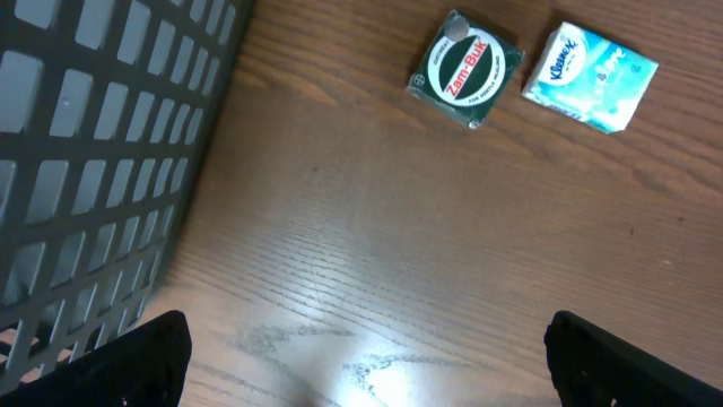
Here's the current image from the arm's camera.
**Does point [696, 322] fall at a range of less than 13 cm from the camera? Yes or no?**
no

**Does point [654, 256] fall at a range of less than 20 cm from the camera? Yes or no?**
no

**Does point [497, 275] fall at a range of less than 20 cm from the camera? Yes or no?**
no

